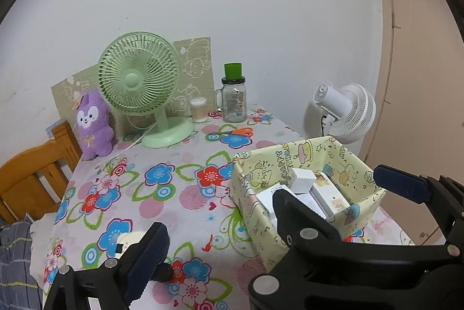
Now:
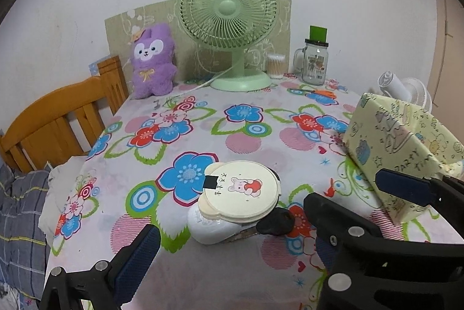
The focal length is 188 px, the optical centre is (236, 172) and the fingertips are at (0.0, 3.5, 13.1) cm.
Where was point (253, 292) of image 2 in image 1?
out of view
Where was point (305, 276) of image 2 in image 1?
out of view
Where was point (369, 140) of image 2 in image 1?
[241, 199]
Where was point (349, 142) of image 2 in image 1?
[234, 197]
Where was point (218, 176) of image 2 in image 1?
[123, 244]
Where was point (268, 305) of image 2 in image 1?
out of view
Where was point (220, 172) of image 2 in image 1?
[126, 240]
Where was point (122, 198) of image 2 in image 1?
[79, 256]
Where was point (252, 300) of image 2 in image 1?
out of view
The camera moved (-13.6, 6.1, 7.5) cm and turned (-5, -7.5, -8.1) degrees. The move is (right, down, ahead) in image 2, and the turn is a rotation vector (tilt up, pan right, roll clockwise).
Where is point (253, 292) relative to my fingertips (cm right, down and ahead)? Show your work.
In image 1: out of view, so can't triangulate
Depth by eye ≈ 13.4 cm
Right of the camera ≈ 1.4 cm
Down from the camera ≈ 10.0 cm
From the fingertips = (right, down, depth) - fingertips = (1.4, 10.0, 13.4) - (0.0, 3.5, 13.1) = (1.4, 6.5, 0.3) cm
Between the fingers? no
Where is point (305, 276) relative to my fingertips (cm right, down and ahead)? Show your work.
In image 1: out of view, so can't triangulate
Depth by eye ≈ 14.0 cm
Right of the camera ≈ 6.1 cm
Down from the camera ≈ 9.2 cm
From the fingertips = (right, down, depth) - fingertips = (6.1, 9.2, 14.0) - (0.0, 3.5, 13.1) = (6.1, 5.7, 0.9) cm
Between the fingers? no
